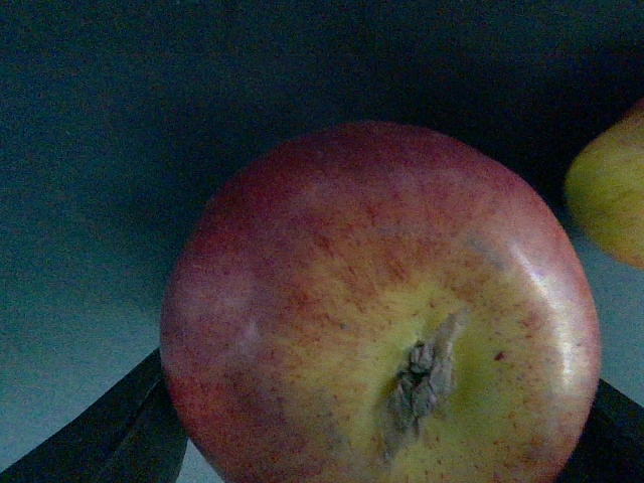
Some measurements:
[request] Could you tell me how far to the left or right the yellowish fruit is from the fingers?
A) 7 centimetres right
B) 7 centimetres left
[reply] A
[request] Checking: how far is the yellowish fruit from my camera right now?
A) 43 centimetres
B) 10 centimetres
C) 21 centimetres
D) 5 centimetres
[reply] B
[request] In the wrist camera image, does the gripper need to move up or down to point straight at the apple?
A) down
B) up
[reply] B
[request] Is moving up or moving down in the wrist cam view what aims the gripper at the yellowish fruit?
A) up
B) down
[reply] A
